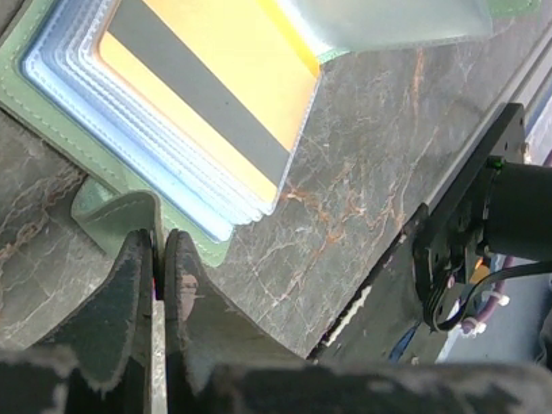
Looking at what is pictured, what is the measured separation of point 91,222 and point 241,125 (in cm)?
5.3

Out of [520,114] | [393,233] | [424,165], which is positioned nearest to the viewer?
[393,233]

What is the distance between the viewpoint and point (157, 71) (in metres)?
0.141

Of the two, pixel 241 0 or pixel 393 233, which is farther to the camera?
pixel 393 233

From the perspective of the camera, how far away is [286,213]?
0.236 metres

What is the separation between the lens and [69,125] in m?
0.135

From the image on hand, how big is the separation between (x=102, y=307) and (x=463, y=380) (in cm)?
6.9

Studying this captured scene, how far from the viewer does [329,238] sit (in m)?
0.270

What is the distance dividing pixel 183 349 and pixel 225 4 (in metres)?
0.111

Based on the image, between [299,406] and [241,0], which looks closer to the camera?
[299,406]

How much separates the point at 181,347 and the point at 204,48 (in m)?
0.098

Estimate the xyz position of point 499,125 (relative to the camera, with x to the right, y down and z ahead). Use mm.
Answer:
(160, -61, 460)

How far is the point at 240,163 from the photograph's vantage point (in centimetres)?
17.2

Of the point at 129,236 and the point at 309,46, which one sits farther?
the point at 309,46

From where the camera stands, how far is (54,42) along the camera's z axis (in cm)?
12.3

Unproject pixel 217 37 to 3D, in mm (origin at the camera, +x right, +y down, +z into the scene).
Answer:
(-16, -47, 158)

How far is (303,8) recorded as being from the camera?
0.613 ft

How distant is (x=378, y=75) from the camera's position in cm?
28.7

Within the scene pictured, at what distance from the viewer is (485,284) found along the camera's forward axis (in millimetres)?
438

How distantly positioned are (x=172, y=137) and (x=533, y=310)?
2.001 ft

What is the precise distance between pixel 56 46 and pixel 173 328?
73mm

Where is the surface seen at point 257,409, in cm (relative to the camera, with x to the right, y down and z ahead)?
(-0.1, 1.1, 3.3)

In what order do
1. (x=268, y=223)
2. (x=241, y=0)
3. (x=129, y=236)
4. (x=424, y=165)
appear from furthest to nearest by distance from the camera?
(x=424, y=165), (x=268, y=223), (x=241, y=0), (x=129, y=236)
